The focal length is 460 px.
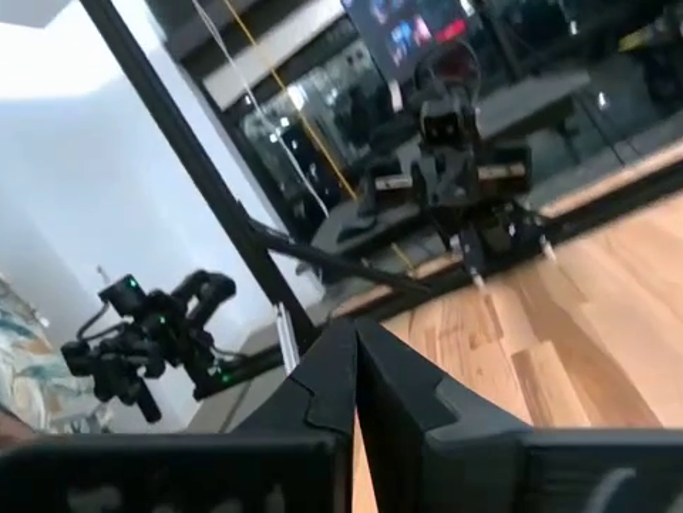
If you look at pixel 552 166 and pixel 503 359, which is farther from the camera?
pixel 552 166

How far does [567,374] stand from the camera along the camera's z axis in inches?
17.79

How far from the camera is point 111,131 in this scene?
3226mm

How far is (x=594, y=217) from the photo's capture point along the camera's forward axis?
2.258ft

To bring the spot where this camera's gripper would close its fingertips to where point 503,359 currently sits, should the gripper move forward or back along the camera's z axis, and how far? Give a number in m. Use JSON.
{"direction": "forward", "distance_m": 0.414}

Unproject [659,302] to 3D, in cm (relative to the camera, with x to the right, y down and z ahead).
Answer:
(31.6, 4.6, 47.3)

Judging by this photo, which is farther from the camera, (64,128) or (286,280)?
(64,128)

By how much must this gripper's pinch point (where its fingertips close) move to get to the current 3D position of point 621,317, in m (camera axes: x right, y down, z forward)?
(0.282, 0.044, 0.376)

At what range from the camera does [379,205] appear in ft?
1.947

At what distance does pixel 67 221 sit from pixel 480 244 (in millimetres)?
2816

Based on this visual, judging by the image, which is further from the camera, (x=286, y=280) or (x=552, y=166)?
(x=552, y=166)

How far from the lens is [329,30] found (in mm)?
3435

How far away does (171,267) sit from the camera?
3.250 m

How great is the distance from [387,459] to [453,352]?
535 millimetres

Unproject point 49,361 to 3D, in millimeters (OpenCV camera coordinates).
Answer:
(-1488, 532, 2240)

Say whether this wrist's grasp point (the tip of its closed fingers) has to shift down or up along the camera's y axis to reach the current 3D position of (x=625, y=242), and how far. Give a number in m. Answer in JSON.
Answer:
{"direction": "up", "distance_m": 0.036}

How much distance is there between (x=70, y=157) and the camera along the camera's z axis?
9.571 ft

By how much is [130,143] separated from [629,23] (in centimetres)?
351.3

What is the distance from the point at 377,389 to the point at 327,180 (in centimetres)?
380.1

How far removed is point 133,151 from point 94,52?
70.8 cm

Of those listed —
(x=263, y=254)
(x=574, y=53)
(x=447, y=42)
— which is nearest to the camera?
(x=263, y=254)

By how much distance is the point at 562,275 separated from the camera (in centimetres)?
61.4

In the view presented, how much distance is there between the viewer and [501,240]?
2.328 ft

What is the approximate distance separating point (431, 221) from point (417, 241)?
65 millimetres

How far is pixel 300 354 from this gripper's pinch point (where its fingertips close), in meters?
0.735

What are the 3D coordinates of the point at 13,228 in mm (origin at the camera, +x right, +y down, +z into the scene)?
(-1943, -164, 2591)

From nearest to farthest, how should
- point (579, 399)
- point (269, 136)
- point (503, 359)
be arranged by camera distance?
point (579, 399) → point (503, 359) → point (269, 136)
